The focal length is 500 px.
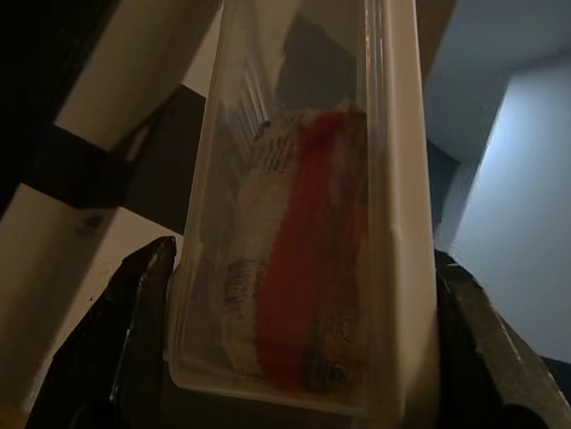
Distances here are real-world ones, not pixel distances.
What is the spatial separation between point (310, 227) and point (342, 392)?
3.4 centimetres

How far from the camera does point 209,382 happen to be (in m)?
0.09

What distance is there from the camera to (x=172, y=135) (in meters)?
0.85

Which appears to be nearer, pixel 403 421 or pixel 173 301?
pixel 403 421

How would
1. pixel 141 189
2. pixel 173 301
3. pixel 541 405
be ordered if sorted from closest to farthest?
pixel 541 405 → pixel 173 301 → pixel 141 189

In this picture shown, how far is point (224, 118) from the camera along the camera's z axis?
141 millimetres

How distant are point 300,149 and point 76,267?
0.81 m

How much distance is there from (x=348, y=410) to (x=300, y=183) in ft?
0.17

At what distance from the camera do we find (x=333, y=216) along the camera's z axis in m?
0.10

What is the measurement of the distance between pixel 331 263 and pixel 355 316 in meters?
0.01

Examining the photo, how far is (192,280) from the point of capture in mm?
107

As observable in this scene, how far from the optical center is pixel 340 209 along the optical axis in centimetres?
9.9

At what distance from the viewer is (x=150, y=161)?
832 mm

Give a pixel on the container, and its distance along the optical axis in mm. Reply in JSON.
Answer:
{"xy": [309, 240], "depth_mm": 100}

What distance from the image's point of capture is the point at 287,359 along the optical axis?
90 mm

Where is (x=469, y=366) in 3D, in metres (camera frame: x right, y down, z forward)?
(0.026, 0.021, 0.071)

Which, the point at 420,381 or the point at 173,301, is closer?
the point at 420,381

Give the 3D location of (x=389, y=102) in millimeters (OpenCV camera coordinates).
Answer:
(20, -22, 99)
